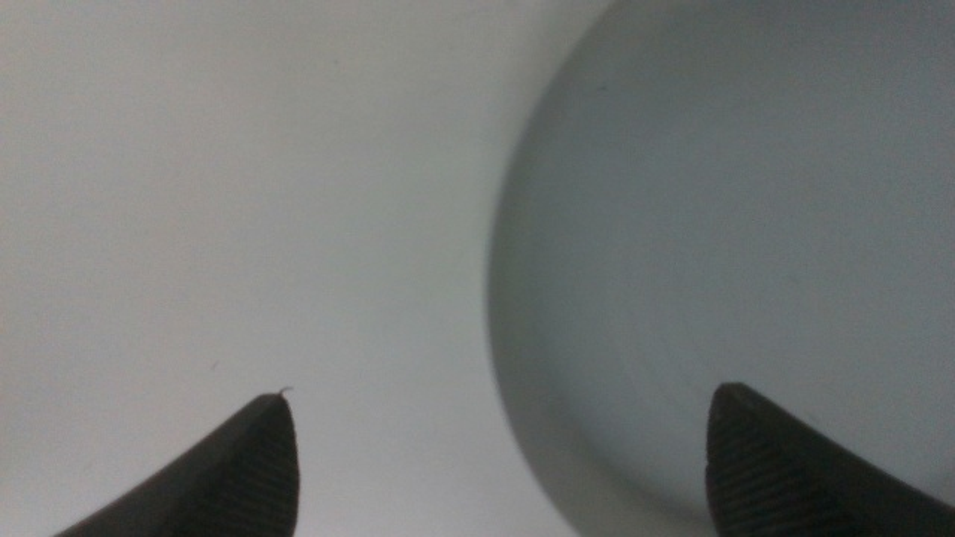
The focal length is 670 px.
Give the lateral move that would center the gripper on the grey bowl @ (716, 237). Estimate: 58 millimeters to the right.
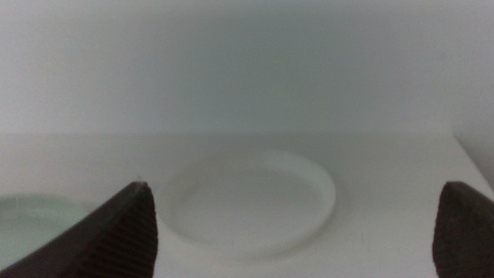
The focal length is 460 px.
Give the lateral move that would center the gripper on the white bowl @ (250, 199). Estimate: 28 millimeters to the left.
